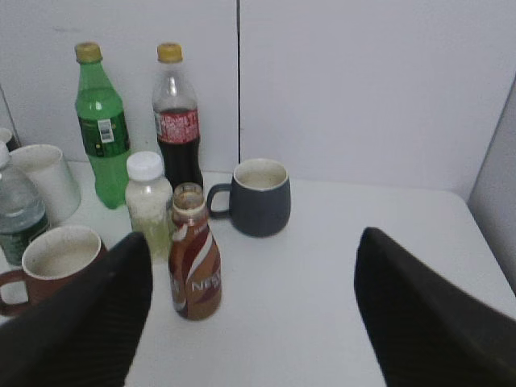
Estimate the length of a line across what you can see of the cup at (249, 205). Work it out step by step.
Actual size ≈ 10.7 cm
Edges: (249, 160), (249, 235)
Apparent size = 235 − 160 = 75 px
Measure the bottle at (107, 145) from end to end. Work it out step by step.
Actual size ≈ 23.2 cm
Edges: (85, 43), (120, 204)
Apparent size = √((120 − 85)² + (204 − 43)²) = 165 px
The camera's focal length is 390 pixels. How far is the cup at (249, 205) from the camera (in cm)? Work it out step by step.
Distance from the camera = focal length × actual size ÷ apparent size = 390 × 10.7 ÷ 75 = 55.6 cm
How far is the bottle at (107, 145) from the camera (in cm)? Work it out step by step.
Distance from the camera = focal length × actual size ÷ apparent size = 390 × 23.2 ÷ 165 = 54.8 cm
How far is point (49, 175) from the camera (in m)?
0.542
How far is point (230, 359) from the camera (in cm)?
40.6
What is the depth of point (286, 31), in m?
0.545
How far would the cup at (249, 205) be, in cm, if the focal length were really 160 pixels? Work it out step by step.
Distance from the camera = focal length × actual size ÷ apparent size = 160 × 10.7 ÷ 75 = 22.8 cm
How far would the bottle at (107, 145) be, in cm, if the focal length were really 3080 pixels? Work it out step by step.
Distance from the camera = focal length × actual size ÷ apparent size = 3080 × 23.2 ÷ 165 = 433.1 cm
